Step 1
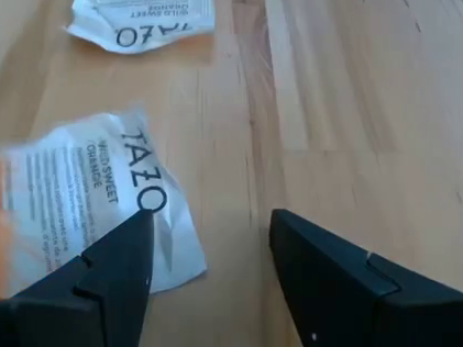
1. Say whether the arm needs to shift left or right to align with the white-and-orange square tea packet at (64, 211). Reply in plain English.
Left, that's it.
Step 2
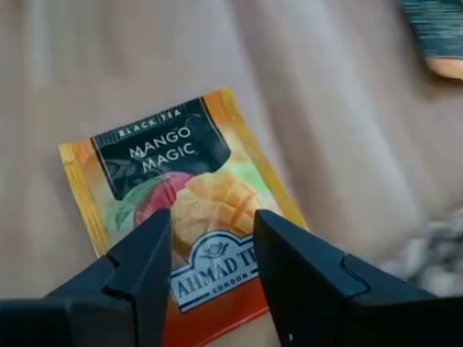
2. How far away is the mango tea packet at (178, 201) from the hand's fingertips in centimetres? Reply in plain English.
About 1.7 cm from the mango tea packet at (178, 201).
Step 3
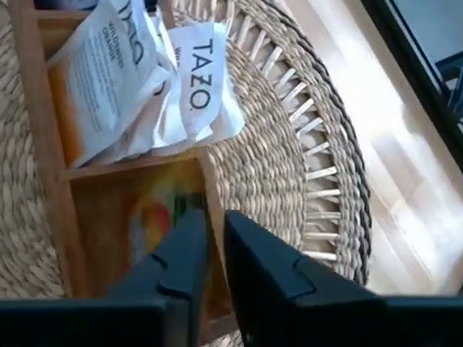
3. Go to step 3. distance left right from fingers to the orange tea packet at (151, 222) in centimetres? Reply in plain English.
Roughly 2.7 cm to the left for the orange tea packet at (151, 222).
